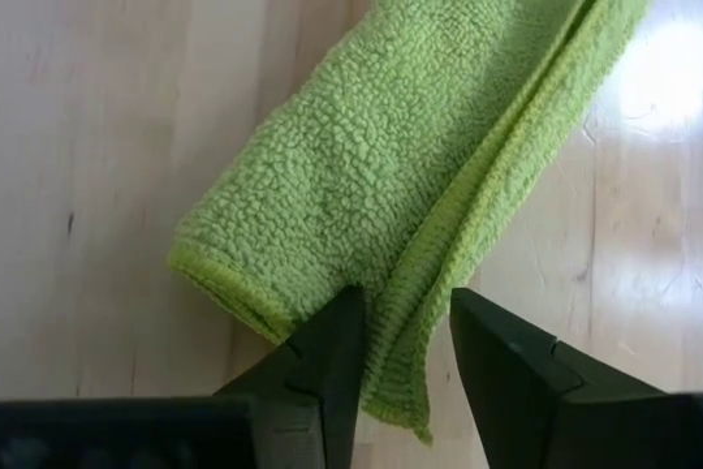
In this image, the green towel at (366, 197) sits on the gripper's left.
